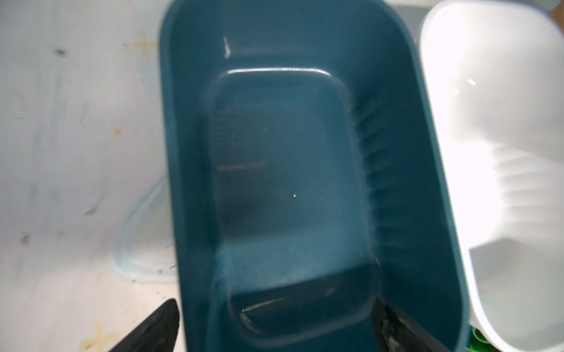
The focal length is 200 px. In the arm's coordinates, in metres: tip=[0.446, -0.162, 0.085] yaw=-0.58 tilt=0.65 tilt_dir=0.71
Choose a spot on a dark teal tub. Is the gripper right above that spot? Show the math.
Dark teal tub: pixel (314, 228)
Where the gripper would land: (255, 272)
Gap right in the image ≈ 0.051 m
Gap up in the image ≈ 0.032 m
Image right, in the arm's axes = (cos(yaw), sin(yaw)) = (cos(-0.58), sin(-0.58)) = (0.836, -0.548)
Image up, in the arm's axes = (-sin(yaw), cos(yaw)) = (0.548, 0.836)
Move = gap right × image right + gap up × image up = 0.051 × (0.836, -0.548) + 0.032 × (0.548, 0.836) = (0.060, -0.001) m
Goal = tip + move = (0.446, -0.162) + (0.060, -0.001) = (0.506, -0.163) m
Length of the move = √(0.060² + (-0.001)²) = 0.060 m
Lined up (within 0.02 m)? 0.060 ≥ 0.02, so no
